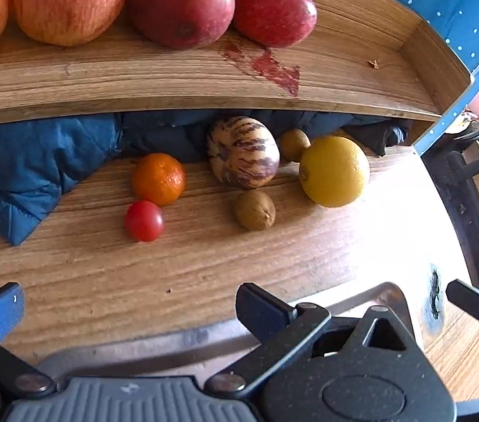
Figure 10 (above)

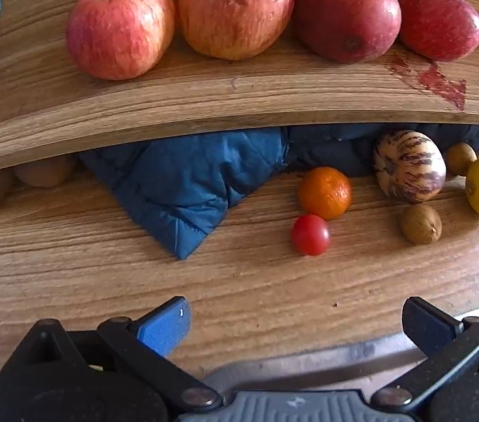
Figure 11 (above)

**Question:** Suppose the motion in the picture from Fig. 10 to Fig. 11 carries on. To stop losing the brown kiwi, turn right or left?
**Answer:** right

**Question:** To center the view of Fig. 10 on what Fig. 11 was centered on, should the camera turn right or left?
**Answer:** left

